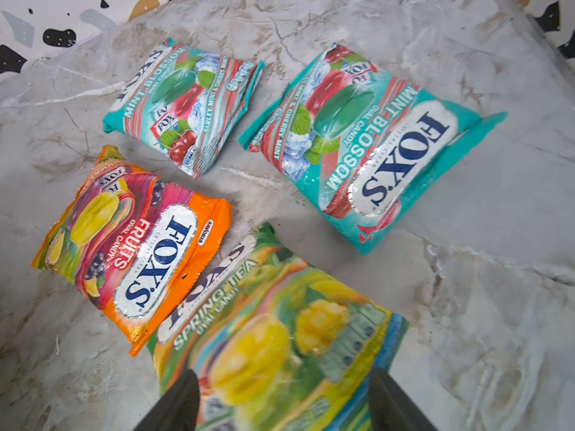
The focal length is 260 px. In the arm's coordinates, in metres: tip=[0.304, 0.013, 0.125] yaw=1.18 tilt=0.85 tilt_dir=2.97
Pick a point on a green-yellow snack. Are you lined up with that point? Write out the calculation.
Green-yellow snack: pixel (271, 325)
Spot straight below the gripper: (302, 368)
Offset right in the image ≈ -0.018 m
Offset up in the image ≈ 0.020 m
Image right, in the arm's axes = (cos(yaw), sin(yaw)) = (cos(1.18), sin(1.18)) = (0.381, 0.925)
Image up, in the arm's axes = (-sin(yaw), cos(yaw)) = (-0.925, 0.381)
Move = offset right × image right + offset up × image up = -0.018 × (0.381, 0.925) + 0.020 × (-0.925, 0.381) = (-0.025, -0.009) m
Target = tip + move = (0.304, 0.013) + (-0.025, -0.009) = (0.279, 0.004) m
Length of the move = √((-0.025)² + (-0.009)²) = 0.027 m
Lined up (within 0.02 m)? 0.027 ≥ 0.02, so no
